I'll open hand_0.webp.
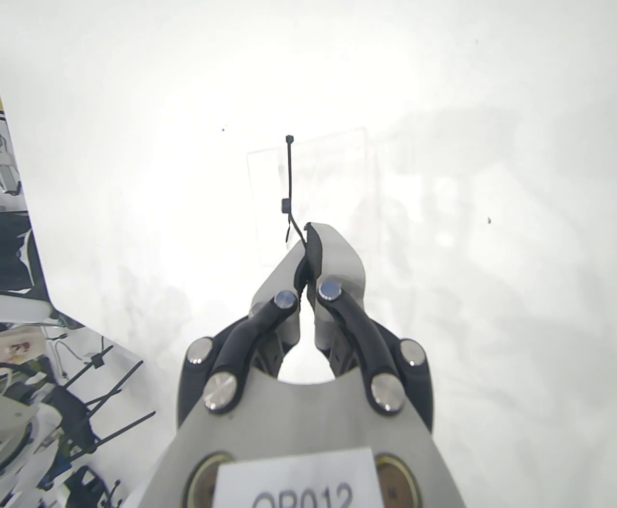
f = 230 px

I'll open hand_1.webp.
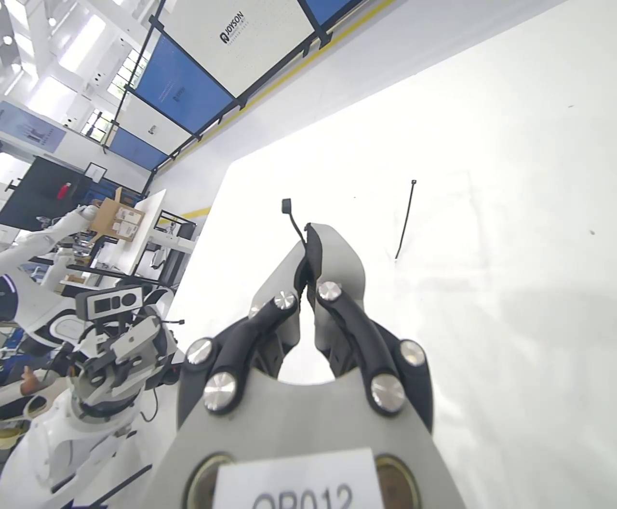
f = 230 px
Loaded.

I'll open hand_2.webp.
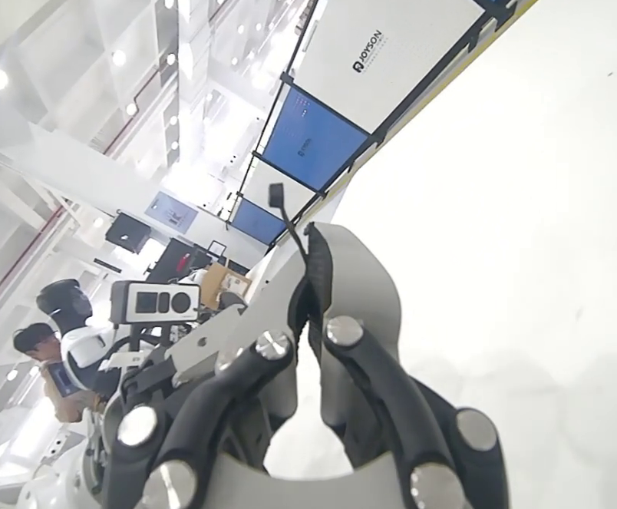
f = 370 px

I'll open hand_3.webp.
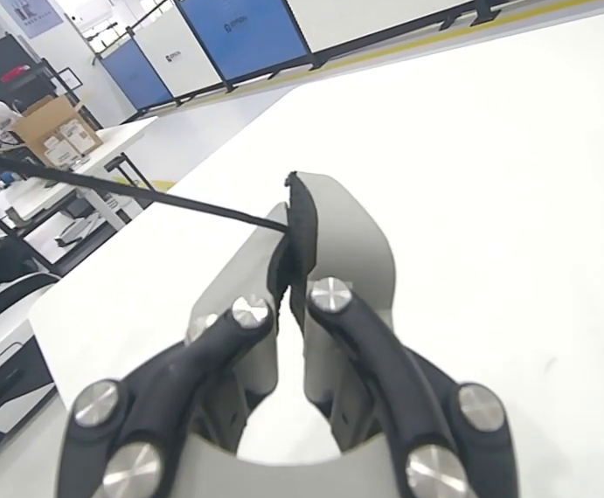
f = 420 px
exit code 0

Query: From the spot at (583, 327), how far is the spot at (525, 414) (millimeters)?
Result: 51 mm
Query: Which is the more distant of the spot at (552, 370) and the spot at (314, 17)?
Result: The spot at (314, 17)
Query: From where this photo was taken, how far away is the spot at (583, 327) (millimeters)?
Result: 187 mm
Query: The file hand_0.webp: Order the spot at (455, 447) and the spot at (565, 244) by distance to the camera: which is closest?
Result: The spot at (565, 244)
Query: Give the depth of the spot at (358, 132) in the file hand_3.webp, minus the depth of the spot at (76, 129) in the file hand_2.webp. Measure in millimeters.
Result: -6235 mm
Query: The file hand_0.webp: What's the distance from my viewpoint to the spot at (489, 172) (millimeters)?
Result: 140 mm
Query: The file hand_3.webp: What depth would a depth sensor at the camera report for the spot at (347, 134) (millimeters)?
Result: 456 mm
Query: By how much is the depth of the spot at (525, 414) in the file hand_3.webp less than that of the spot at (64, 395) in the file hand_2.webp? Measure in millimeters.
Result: 1400 mm
